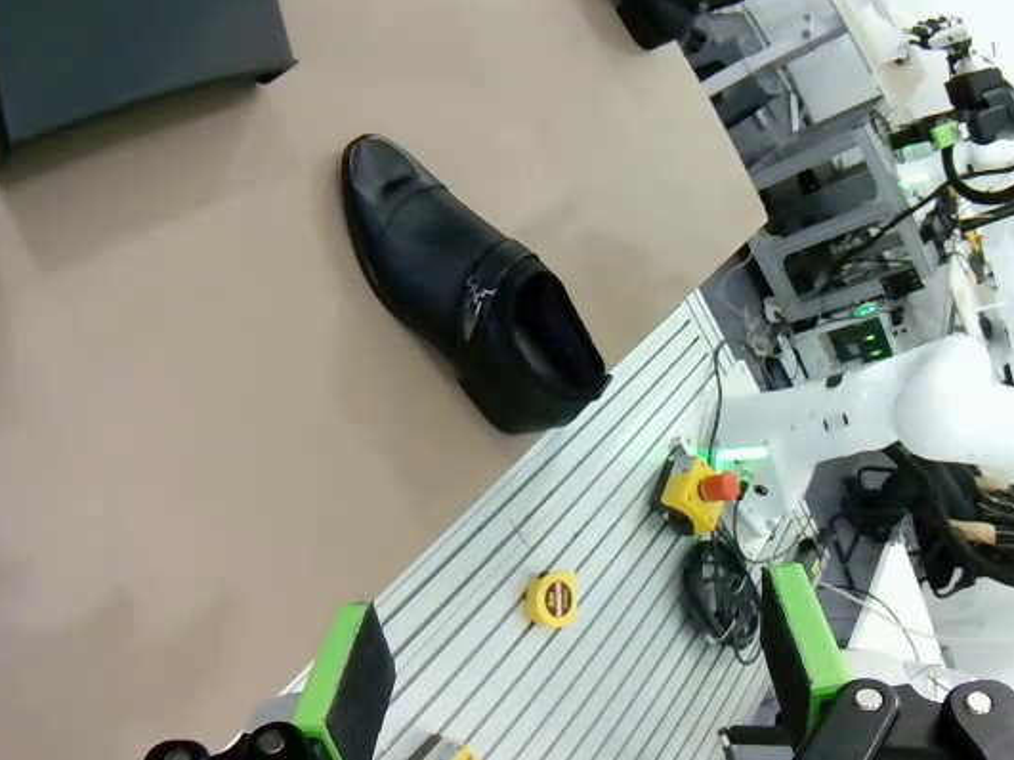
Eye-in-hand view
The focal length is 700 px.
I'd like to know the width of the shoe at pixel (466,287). ~10.0 centimeters
